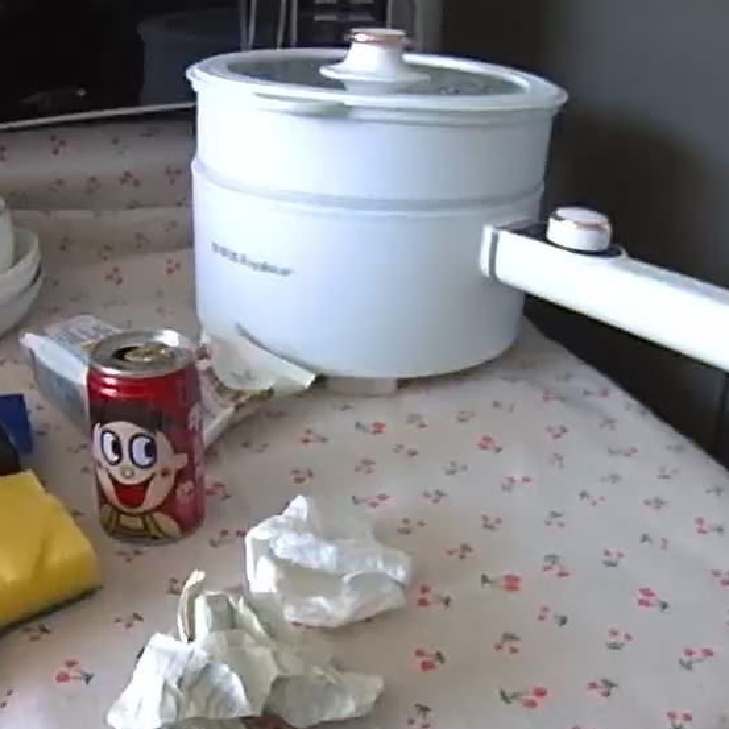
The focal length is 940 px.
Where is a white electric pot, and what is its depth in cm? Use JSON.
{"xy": [369, 186], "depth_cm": 50.7}
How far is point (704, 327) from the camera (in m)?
0.486
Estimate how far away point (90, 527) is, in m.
0.431
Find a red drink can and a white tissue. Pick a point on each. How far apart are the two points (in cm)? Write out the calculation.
Red drink can: at (143, 377), depth ≈ 38.8 cm
White tissue: at (318, 555), depth ≈ 38.9 cm
Gap in the image plane ≈ 10.7 cm
Depth gap = 38.9 − 38.8 = 0.1 cm
Straight-line distance = √(gap in the image plane² + depth gap²) = √(10.7² + 0.1²) = 10.7 cm
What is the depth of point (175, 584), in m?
0.406
